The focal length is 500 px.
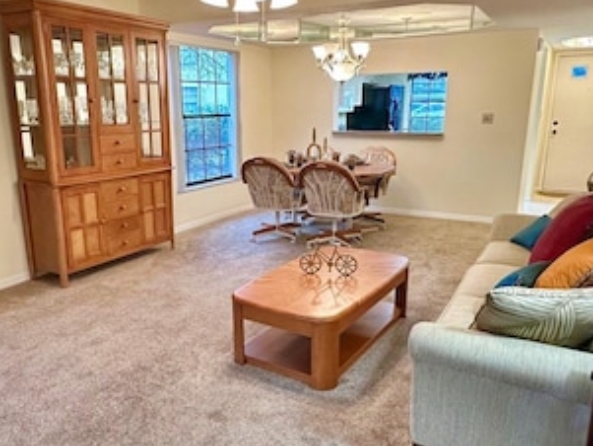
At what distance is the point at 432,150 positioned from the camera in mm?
6233

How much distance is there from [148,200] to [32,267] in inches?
43.6

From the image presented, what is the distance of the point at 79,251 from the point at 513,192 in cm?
468

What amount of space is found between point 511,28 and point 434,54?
0.82 meters

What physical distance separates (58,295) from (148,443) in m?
2.01

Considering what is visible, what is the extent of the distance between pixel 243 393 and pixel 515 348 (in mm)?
1299

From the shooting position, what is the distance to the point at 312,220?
5.91 m

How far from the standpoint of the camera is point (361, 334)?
2.88 m

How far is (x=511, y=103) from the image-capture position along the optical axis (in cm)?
572

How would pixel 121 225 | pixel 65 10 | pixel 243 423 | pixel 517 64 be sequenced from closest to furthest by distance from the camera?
pixel 243 423 → pixel 65 10 → pixel 121 225 → pixel 517 64

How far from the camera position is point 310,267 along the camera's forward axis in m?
2.93

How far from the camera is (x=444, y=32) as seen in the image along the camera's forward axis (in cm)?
570

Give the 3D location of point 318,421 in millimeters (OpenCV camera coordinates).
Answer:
(88, 880, 2193)

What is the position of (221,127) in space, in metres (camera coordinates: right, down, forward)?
(-0.95, -1.17, 6.27)

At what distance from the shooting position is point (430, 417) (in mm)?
1807

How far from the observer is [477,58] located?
5.80m

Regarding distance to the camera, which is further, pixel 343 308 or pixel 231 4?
pixel 231 4

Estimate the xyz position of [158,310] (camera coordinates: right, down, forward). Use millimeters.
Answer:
(-950, 607, 3362)

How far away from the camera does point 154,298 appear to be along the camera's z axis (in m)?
3.57

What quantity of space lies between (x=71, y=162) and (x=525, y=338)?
133 inches

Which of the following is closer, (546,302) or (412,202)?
(546,302)

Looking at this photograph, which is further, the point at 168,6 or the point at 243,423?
the point at 168,6

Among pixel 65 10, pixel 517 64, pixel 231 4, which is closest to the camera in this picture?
pixel 231 4
